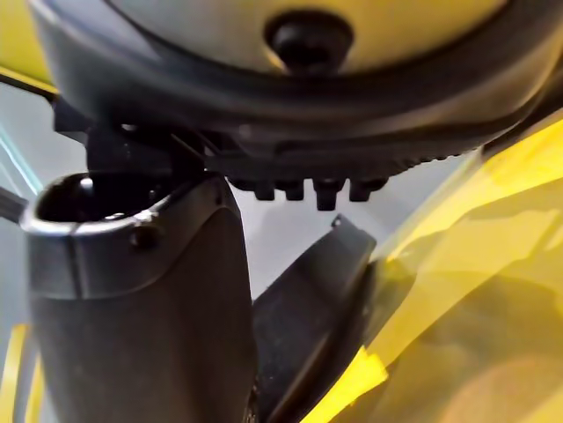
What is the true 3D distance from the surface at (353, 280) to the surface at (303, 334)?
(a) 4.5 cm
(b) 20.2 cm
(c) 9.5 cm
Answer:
(a)
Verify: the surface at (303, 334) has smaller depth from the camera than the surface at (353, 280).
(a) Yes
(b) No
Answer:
(a)
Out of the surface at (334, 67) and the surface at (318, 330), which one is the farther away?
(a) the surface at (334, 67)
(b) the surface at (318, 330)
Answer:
(b)
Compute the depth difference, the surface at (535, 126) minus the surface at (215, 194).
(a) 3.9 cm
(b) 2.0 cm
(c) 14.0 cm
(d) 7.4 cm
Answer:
(d)
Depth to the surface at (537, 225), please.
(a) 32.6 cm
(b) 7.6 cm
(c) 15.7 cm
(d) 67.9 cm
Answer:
(c)
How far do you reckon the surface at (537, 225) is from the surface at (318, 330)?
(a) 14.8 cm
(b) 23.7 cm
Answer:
(a)
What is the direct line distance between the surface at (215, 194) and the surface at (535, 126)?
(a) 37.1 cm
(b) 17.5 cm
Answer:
(b)
